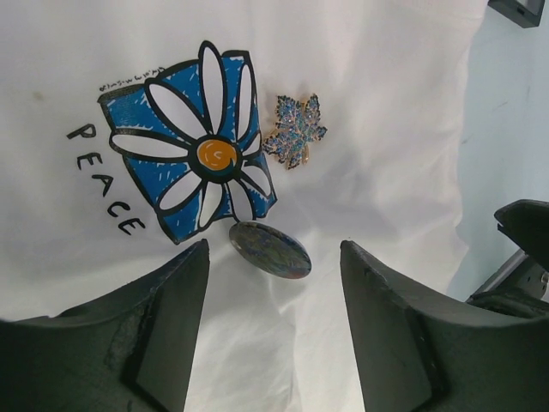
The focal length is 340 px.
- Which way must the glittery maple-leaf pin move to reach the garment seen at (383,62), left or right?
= right
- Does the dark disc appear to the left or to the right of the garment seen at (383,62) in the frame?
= left
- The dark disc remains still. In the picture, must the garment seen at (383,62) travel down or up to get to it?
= down
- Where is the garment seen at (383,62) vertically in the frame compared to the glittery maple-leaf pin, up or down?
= up
